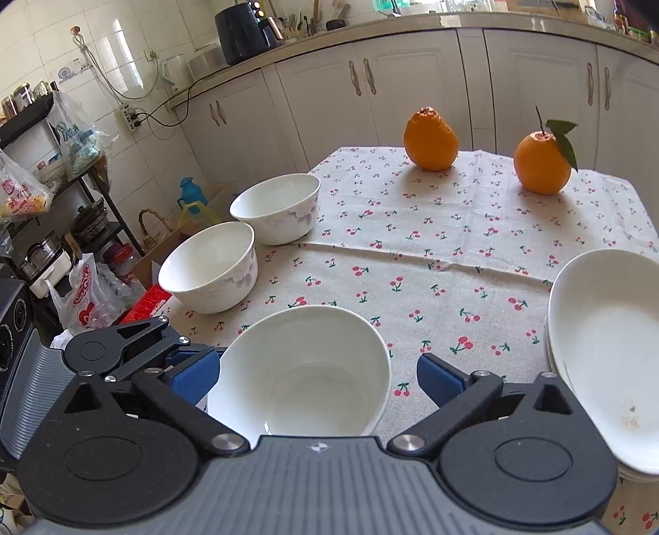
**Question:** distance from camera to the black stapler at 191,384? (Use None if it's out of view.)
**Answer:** None

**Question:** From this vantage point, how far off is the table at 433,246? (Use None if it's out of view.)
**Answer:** 29.3 cm

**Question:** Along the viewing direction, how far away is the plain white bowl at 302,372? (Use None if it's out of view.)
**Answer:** 17.6 cm

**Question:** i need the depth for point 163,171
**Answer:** 157.7 cm

